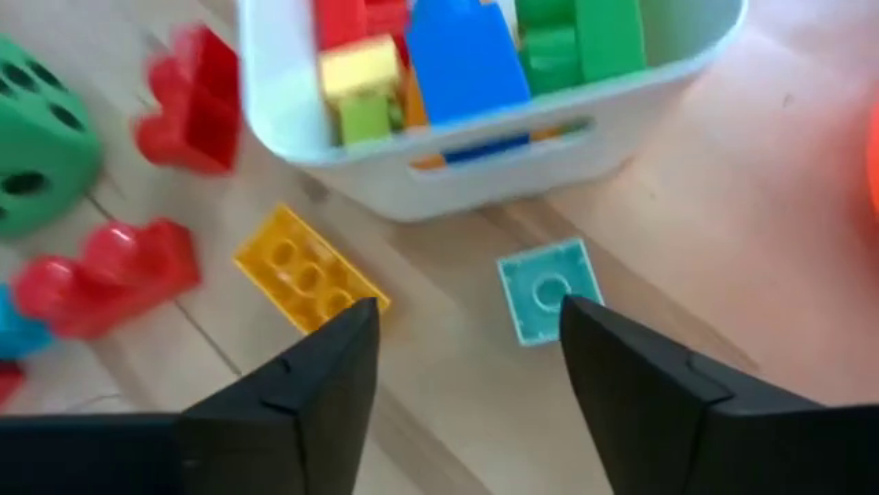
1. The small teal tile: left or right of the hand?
Right, judging by the image.
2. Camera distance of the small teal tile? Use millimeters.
It's about 163 mm away.
